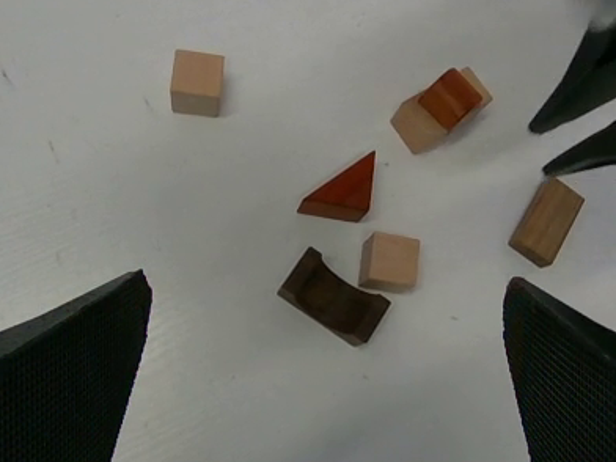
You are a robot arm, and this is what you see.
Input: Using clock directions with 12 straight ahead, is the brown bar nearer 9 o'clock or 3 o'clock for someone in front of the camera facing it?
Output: 9 o'clock
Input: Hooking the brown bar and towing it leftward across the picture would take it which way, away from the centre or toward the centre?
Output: Toward the centre
